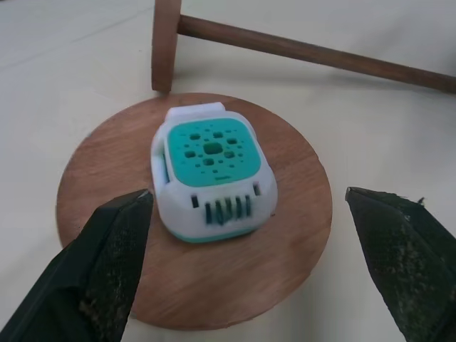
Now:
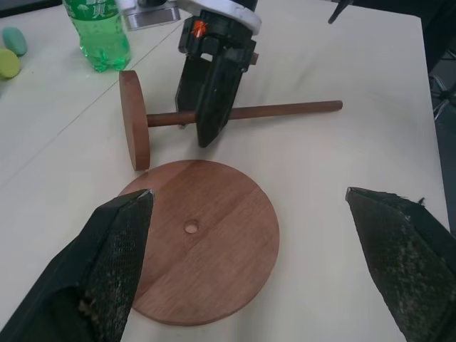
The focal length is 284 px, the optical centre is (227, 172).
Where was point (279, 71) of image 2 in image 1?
[381, 33]
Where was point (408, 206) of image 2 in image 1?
on the gripper
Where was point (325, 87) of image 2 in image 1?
[444, 64]
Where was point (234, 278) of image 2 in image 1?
[236, 276]
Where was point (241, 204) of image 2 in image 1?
[283, 171]
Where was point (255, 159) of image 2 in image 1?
[319, 123]
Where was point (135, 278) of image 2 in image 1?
on the gripper
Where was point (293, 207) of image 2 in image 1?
hidden
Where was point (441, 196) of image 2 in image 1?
out of view
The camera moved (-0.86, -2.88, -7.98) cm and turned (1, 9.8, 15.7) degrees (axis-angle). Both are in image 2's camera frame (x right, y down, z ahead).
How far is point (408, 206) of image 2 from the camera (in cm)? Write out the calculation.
Same point in image 1: it moves with the camera, so can't triangulate
Estimated depth ~ 7.4 cm
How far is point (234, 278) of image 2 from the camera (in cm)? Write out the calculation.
Same point in image 1: (236, 276)
Lens distortion: small
With the camera's turn undone = (236, 276) rotated by (-1, -9.8, -15.7) degrees = (217, 282)
Parallax in x = 217 - 234 = -17 px
Pixels from centre = 217 - 227 = -10 px
Depth = (focal length * move right - pixels from centre * move ahead) / parallax = (284 * (-0.86) - (-10) * (-7.98)) / (-17) = (-244.24 - 79.8) / (-17) = -324.04 / (-17) = 19.1 cm
